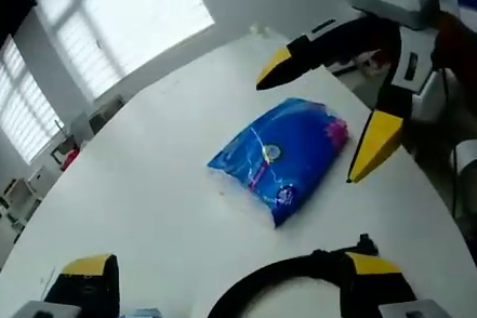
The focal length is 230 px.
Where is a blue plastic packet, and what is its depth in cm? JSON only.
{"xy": [280, 156], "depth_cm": 20.3}
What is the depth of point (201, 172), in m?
0.323
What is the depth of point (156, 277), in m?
0.204
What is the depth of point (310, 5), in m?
1.642
